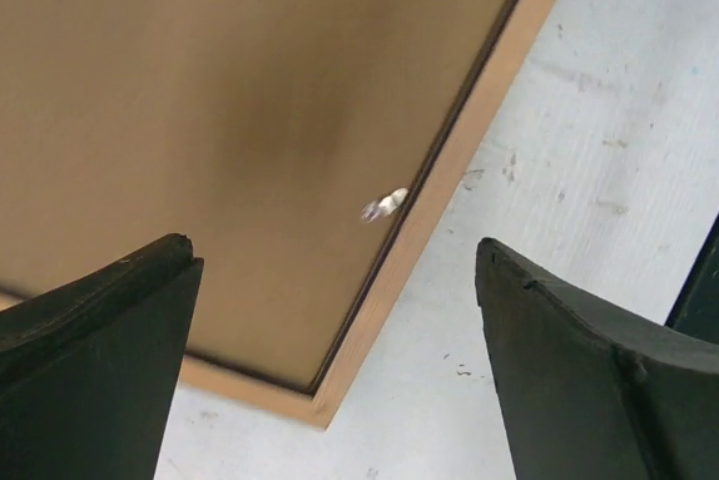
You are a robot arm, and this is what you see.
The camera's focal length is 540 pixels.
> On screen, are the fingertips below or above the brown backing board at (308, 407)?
above
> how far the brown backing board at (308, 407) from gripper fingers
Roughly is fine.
7 inches
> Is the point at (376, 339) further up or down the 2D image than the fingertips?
down
